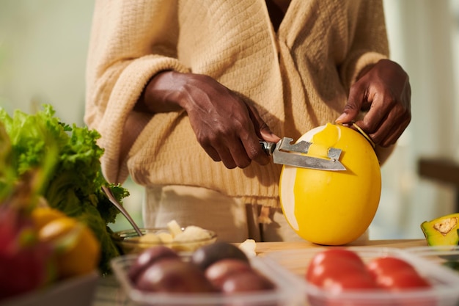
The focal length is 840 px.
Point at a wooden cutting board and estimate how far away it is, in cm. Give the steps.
Position in the image: (306, 245)
Opposite edges: (256, 246), (425, 242)
Apparent size = √((425 − 256)² + (246 − 242)²) = 169 px
Physical size ≈ 26.8 cm
Depth = focal length × physical size / apparent size = 840 × 26.8 / 169 = 133.2 cm
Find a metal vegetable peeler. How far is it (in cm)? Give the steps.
Position in the image: (298, 157)
Opposite edges: (259, 143), (345, 168)
Apparent size = √((345 − 259)² + (168 − 143)²) = 90 px
Physical size ≈ 13.7 cm
Depth = focal length × physical size / apparent size = 840 × 13.7 / 90 = 127.9 cm
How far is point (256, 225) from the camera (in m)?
1.51
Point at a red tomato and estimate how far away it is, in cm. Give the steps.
Position in the image: (339, 271)
Opposite edges: (308, 266), (372, 278)
Apparent size = √((372 − 308)² + (278 − 266)²) = 65 px
Physical size ≈ 7.5 cm
Depth = focal length × physical size / apparent size = 840 × 7.5 / 65 = 96.9 cm
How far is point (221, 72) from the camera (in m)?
1.46
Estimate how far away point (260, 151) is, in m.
1.32
